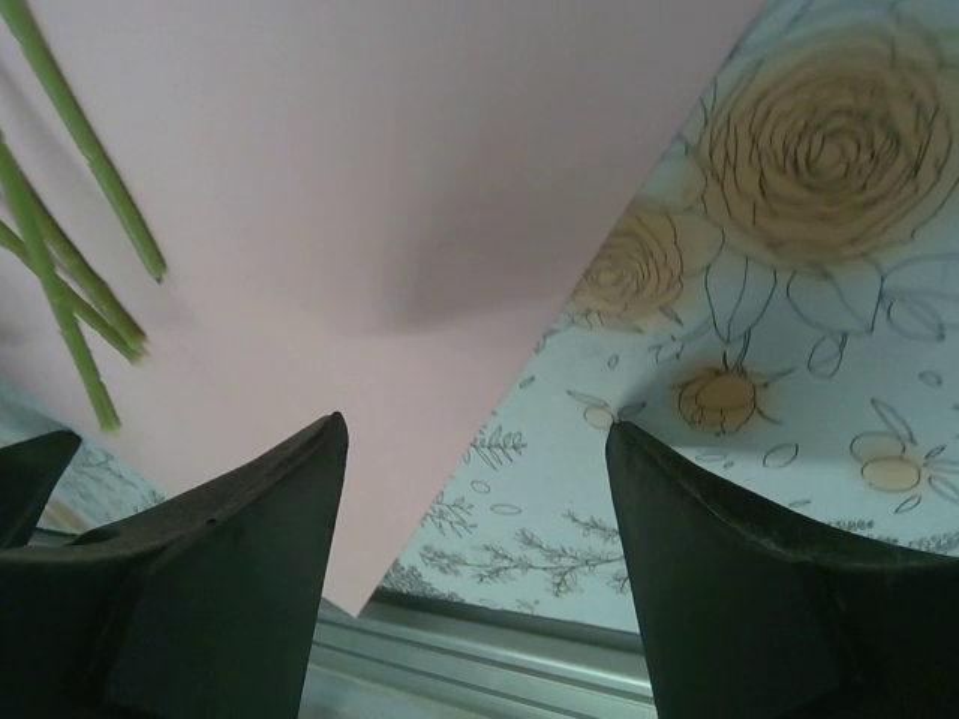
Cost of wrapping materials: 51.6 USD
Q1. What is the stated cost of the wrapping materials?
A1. 51.6 USD

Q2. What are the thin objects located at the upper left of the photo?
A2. Green plant stems

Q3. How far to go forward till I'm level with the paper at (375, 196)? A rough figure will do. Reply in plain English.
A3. Ignoring sideways offset, the paper at (375, 196) is ahead of the fingertips along the tool axis by 4cm.

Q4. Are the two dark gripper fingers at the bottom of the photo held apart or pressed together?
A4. Held apart

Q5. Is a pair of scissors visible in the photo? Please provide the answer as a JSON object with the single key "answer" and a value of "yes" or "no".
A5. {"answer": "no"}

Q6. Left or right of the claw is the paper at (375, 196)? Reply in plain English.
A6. In this image, the paper at (375, 196) sits on the gripper's left.

